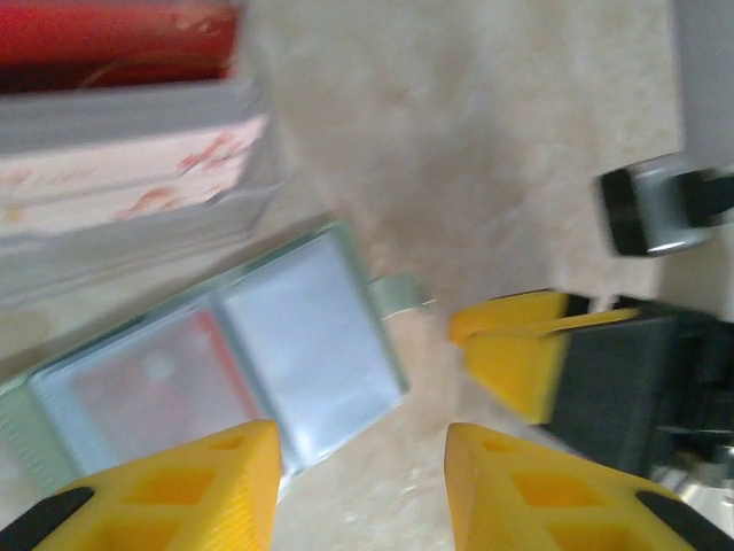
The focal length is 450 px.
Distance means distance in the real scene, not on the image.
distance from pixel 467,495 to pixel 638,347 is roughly 10.7 cm
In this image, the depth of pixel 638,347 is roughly 15.1 cm.
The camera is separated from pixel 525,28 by 31.5 cm.
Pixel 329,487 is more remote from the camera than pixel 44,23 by 12.1 cm.
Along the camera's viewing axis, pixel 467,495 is 7.7 cm out.
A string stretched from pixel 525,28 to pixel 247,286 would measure 27.3 cm.
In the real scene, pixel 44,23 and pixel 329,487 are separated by 21.6 cm, point to point.
